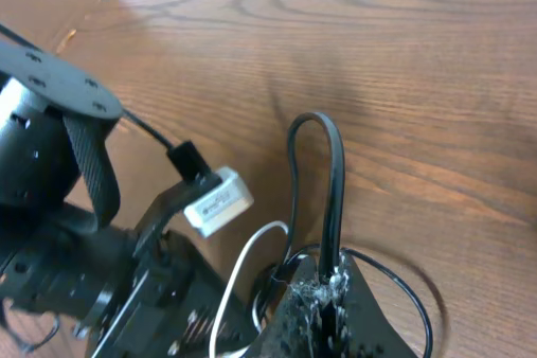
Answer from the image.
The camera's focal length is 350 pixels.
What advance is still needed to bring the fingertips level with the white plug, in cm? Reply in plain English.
I'd say 12.3 centimetres.
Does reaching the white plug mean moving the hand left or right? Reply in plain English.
Left, I think.
